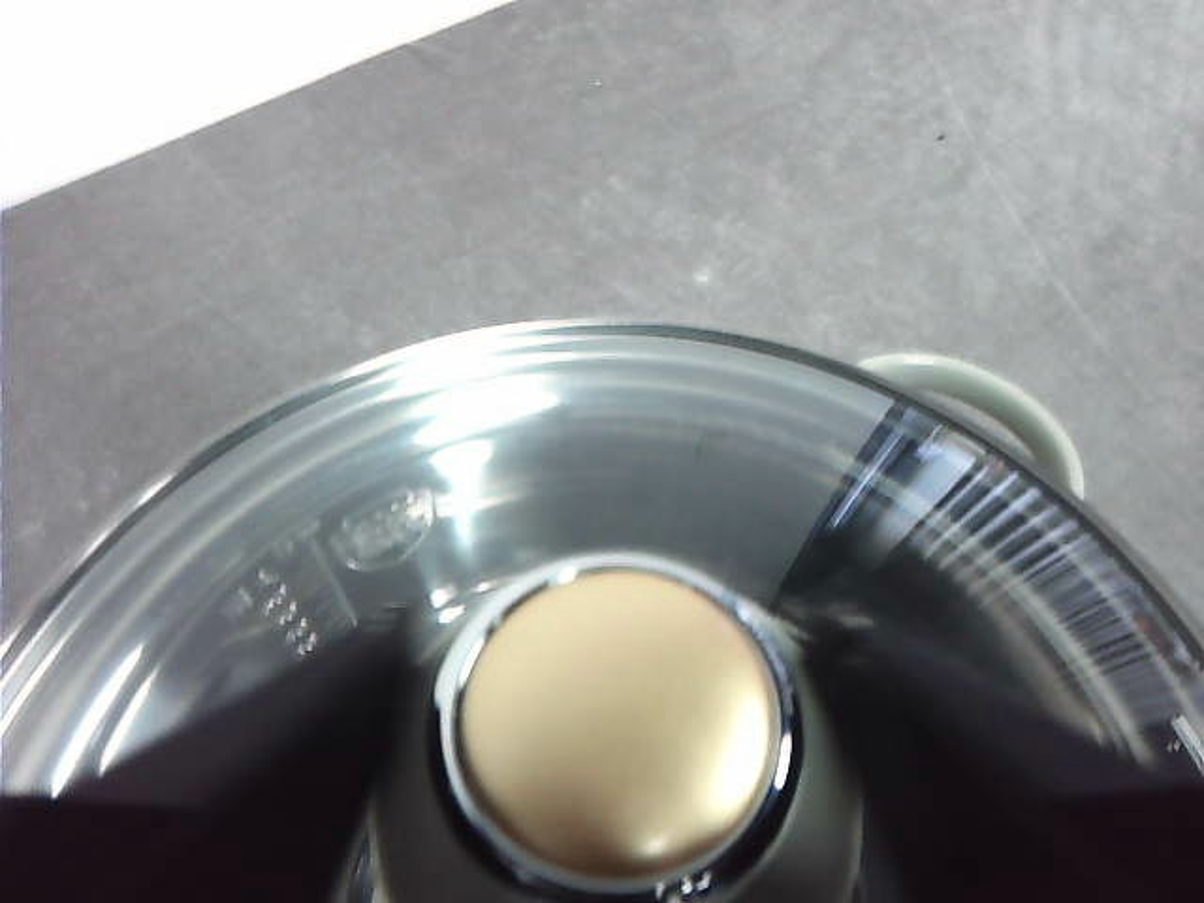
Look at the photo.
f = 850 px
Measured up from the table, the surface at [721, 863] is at 19 cm.
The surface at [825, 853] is 18 cm above the table.
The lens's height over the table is 31 cm.
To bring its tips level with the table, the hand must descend 18 cm.
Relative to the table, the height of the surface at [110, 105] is 3 cm.
